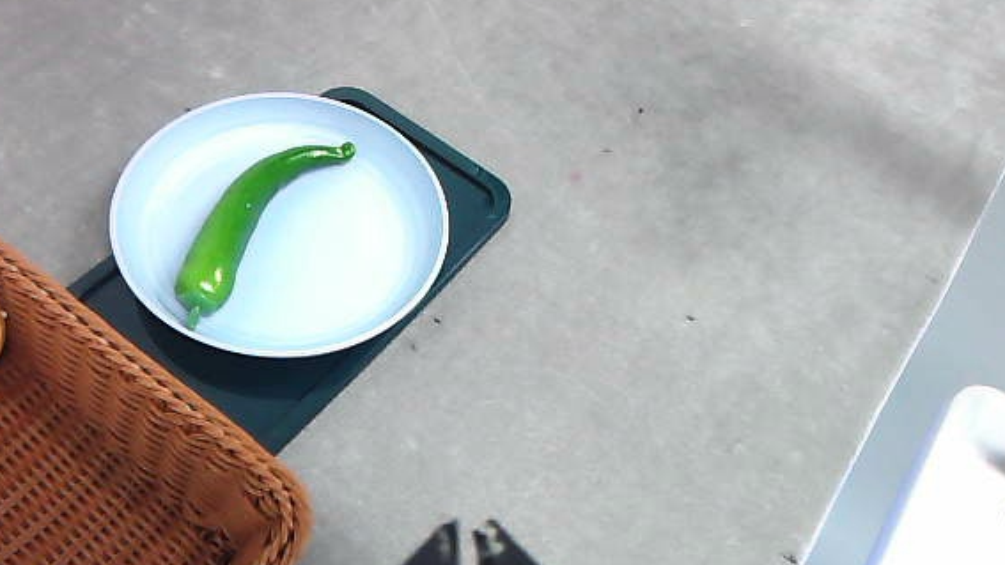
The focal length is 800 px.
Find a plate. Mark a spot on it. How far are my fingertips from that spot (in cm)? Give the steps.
Where the fingertips would meet: at (470, 548), depth ≈ 13.3 cm
Plate: at (344, 252), depth ≈ 51.5 cm
Forward = object depth − fingertip depth = 51.5 − 13.3 = 38.2 cm
Right of the fingertips ≈ -8.1 cm
Down from the fingertips ≈ -11.2 cm
Total distance = √(forward² + right² + down²) = √(38.2² + (-8.1)² + (-11.2)²) = 40.6 cm
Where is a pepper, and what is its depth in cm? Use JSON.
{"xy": [202, 287], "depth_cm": 46.4}
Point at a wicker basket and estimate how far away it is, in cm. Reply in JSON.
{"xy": [128, 525], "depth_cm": 40.8}
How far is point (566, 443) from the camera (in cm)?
46.9
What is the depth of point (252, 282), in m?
0.50
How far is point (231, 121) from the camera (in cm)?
54.3
